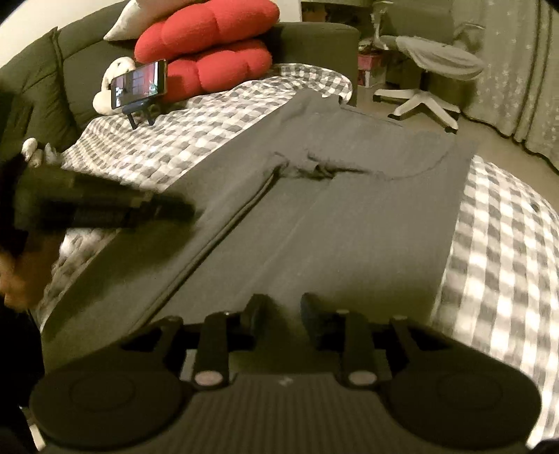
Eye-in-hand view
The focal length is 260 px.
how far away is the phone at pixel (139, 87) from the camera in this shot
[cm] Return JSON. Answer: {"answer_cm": 39.4}
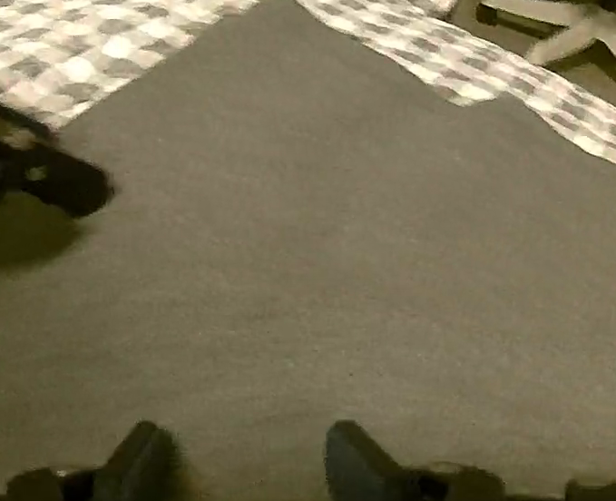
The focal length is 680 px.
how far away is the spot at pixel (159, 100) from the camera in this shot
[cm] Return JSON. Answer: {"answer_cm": 28.9}
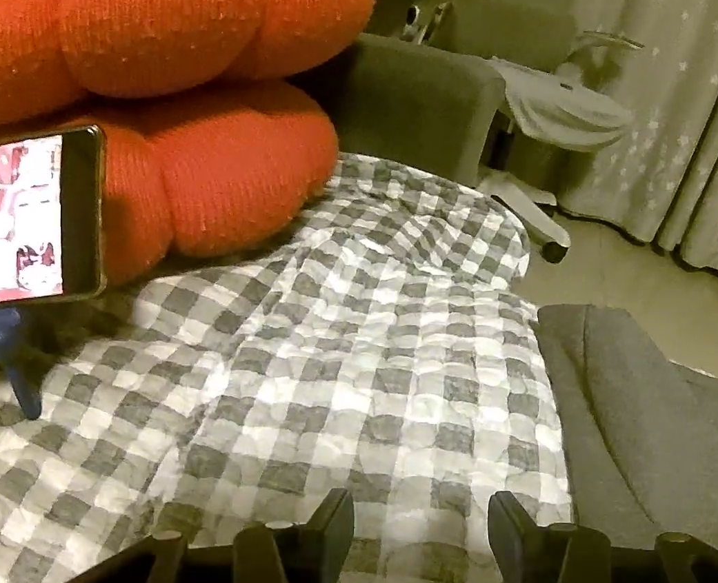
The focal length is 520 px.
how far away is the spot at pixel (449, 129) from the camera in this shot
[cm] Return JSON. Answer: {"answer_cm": 48.1}
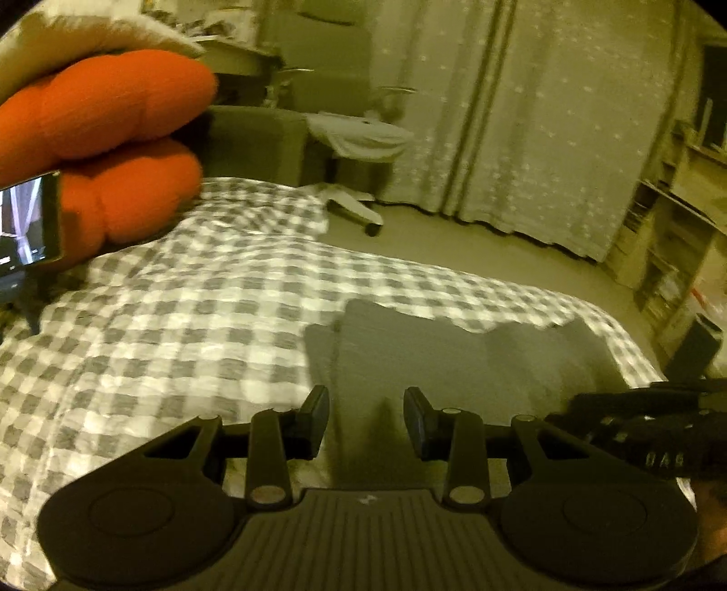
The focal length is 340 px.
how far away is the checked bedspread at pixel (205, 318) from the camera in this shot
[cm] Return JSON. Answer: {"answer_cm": 23.1}
